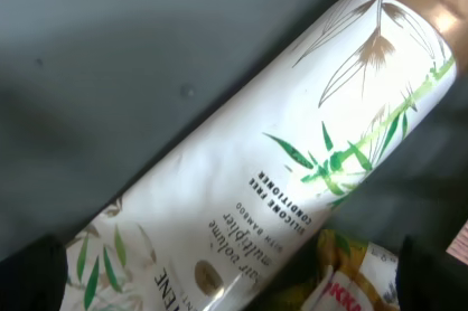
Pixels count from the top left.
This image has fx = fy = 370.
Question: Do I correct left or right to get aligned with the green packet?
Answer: right

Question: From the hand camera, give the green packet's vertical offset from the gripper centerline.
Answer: down 19 millimetres

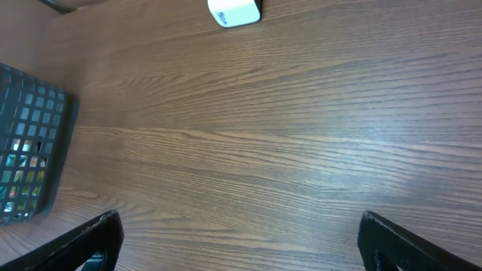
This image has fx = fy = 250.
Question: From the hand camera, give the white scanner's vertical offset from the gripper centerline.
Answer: up 89 millimetres

